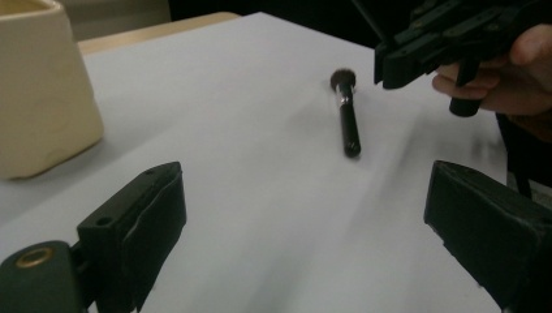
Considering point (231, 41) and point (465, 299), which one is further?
point (231, 41)

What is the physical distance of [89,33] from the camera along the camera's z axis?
1.362 meters

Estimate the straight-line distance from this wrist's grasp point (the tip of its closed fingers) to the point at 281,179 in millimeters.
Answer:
131

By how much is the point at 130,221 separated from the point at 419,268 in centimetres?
19.6

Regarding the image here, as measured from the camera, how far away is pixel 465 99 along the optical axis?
9.71 inches

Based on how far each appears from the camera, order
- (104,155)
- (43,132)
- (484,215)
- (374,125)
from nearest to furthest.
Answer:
(484,215)
(43,132)
(104,155)
(374,125)

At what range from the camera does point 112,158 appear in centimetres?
23.6

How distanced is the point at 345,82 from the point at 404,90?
0.349 ft

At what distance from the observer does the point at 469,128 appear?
1.149 feet

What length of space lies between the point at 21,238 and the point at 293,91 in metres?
0.295

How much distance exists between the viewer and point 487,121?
1.212ft

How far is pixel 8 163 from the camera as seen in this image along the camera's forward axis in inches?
7.47

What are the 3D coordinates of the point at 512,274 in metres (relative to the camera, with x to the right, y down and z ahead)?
(0.053, 0.027, 0.063)

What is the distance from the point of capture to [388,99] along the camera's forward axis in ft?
1.251

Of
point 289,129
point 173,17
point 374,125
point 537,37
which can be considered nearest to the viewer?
point 537,37

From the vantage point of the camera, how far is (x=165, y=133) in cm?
27.0

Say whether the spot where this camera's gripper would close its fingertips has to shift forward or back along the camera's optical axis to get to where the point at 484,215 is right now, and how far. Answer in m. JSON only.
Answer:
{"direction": "back", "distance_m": 0.044}

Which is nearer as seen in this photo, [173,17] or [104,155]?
[104,155]

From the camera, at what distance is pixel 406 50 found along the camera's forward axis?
0.554 feet

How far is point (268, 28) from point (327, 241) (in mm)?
467

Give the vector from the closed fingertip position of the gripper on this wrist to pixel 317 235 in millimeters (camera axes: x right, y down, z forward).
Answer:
(20, 50, 91)

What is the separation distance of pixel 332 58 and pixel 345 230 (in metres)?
0.341

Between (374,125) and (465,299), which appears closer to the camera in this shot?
(465,299)

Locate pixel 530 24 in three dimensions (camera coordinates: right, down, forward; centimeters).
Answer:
(15.8, -8.2, 17.5)

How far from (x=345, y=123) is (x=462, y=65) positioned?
0.126 meters

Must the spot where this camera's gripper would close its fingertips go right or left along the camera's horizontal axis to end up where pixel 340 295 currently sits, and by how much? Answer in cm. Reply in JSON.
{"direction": "right", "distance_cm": 3.0}

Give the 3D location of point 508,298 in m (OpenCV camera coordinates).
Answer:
(0.053, 0.032, 0.065)
